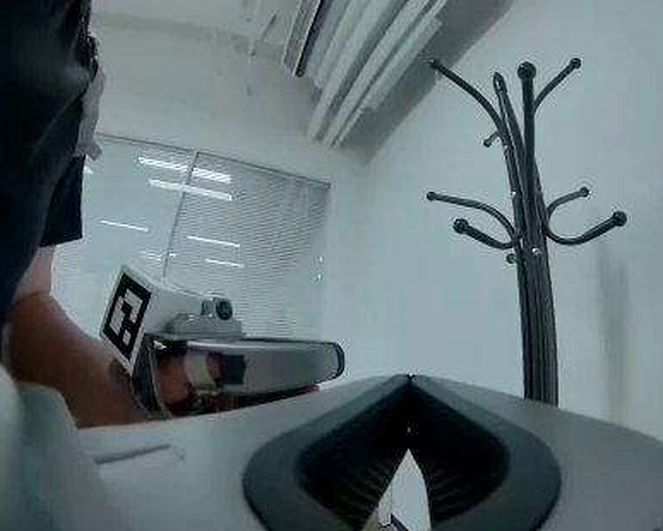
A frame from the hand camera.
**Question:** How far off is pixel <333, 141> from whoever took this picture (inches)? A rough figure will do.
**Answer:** 85 in

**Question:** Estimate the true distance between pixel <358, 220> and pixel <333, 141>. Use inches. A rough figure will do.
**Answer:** 29 in

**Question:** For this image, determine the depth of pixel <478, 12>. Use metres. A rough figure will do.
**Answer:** 0.92 m

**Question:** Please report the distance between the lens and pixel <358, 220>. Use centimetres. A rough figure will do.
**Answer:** 212 cm

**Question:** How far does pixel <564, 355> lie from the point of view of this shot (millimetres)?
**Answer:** 496 mm

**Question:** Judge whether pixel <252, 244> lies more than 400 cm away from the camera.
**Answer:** nope

